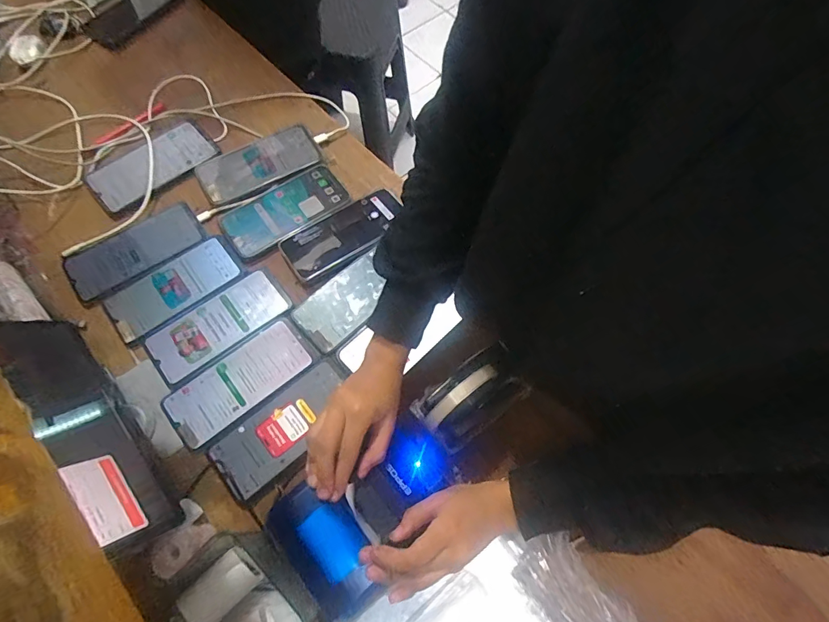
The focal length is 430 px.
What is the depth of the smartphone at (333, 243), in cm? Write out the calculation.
Opposite edges: (289, 266), (401, 205)
Actual span across the view ≈ 16.9 cm
Apparent span = √((401 - 289)² + (266 - 205)²) = 128 px
Distance from the camera = focal length × actual span / apparent span = 430 × 16.9 / 128 = 56.8 cm
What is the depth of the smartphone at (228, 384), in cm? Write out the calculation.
Opposite edges: (173, 427), (300, 334)
Actual span across the view ≈ 18.2 cm
Apparent span = √((300 - 173)² + (427 - 334)²) = 157 px
Distance from the camera = focal length × actual span / apparent span = 430 × 18.2 / 157 = 49.8 cm
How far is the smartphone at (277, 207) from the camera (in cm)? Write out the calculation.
Opposite edges: (228, 241), (336, 177)
Actual span across the view ≈ 17.1 cm
Apparent span = √((336 - 228)² + (241 - 177)²) = 126 px
Distance from the camera = focal length × actual span / apparent span = 430 × 17.1 / 126 = 58.4 cm
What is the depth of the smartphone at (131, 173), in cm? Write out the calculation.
Opposite edges: (96, 198), (201, 132)
Actual span across the view ≈ 17.5 cm
Apparent span = √((201 - 96)² + (198 - 132)²) = 124 px
Distance from the camera = focal length × actual span / apparent span = 430 × 17.5 / 124 = 60.7 cm
